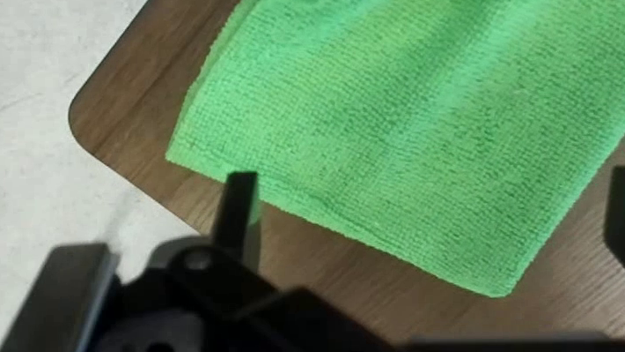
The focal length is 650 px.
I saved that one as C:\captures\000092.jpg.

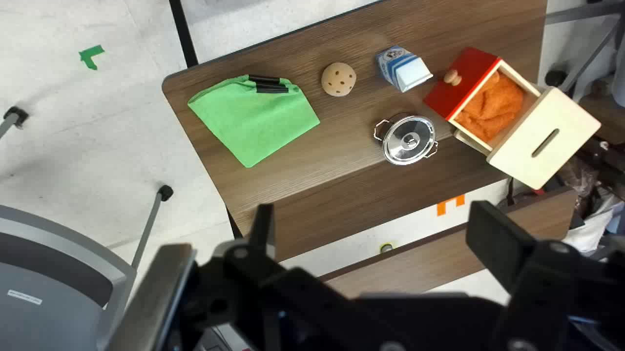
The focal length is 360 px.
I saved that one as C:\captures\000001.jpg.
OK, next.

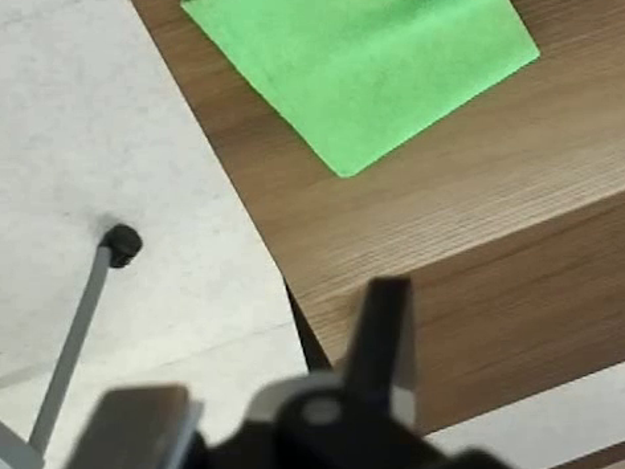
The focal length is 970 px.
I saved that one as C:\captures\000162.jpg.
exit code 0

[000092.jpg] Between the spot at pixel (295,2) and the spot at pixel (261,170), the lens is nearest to the spot at pixel (295,2).
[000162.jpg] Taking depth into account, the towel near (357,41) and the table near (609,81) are 164 mm apart.
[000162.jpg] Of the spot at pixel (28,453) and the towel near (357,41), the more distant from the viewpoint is the spot at pixel (28,453).
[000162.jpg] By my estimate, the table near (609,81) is 600 mm from the camera.
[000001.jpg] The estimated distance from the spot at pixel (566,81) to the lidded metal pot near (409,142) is 1157 mm.
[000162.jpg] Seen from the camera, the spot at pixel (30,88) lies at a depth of 1373 mm.
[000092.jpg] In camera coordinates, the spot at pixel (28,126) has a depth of 1031 mm.
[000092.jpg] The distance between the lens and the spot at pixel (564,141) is 249 mm.
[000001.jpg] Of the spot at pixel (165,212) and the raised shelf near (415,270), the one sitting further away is the spot at pixel (165,212).
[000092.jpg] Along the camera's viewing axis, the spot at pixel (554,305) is 290 mm out.
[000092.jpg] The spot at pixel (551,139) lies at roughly 250 mm from the camera.
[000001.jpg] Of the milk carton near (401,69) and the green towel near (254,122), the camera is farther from the green towel.
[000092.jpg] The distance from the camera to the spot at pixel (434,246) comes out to 273 mm.
